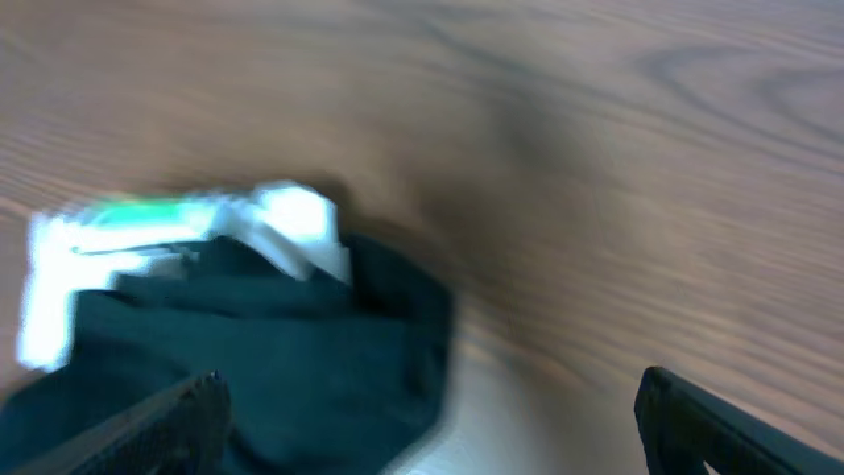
**Question:** If we only count the gripper's forward direction, how far is the dark cloth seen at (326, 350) from the fingertips in centimetres? Don't use digits.
**Answer:** eight centimetres

**Question:** Say whether the arm needs to shift left or right to align with the dark cloth.
**Answer:** left

